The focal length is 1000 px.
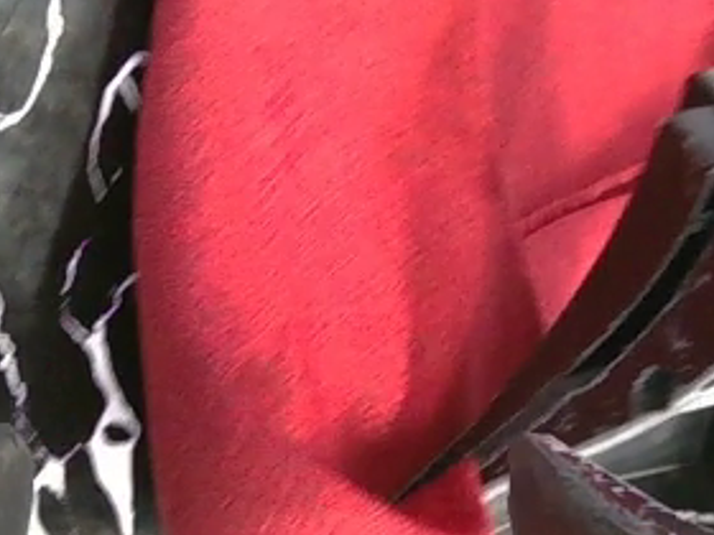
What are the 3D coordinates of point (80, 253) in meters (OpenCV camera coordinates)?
(-0.050, -0.002, 0.178)

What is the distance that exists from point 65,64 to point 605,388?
122 mm

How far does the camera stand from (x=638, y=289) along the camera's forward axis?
20.5 centimetres

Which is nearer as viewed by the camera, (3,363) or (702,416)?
(3,363)

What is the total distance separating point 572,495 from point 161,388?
0.072 meters

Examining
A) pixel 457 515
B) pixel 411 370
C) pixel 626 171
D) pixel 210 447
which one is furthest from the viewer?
pixel 626 171

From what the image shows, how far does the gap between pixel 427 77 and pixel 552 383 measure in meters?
0.072

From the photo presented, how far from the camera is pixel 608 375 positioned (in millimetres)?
205

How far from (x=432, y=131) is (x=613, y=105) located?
99 millimetres

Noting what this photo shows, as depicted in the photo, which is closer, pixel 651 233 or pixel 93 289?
pixel 93 289

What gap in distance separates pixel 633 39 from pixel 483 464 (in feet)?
0.514

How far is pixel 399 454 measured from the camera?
217mm

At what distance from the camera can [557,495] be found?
130 mm

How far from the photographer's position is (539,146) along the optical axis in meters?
0.286

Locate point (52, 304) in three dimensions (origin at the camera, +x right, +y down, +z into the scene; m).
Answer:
(-0.054, 0.007, 0.174)

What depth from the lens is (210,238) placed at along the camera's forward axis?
17.6 cm

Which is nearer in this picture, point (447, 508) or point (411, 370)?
point (447, 508)

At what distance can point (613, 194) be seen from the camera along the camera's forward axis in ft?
0.994

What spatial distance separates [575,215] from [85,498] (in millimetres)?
167

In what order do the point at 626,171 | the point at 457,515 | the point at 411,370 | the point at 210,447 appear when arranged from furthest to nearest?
the point at 626,171 → the point at 411,370 → the point at 457,515 → the point at 210,447

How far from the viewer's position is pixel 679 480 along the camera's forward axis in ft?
0.731

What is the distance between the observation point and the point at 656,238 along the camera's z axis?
0.204 metres

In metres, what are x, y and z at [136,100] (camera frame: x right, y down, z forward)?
(-0.041, -0.031, 0.186)
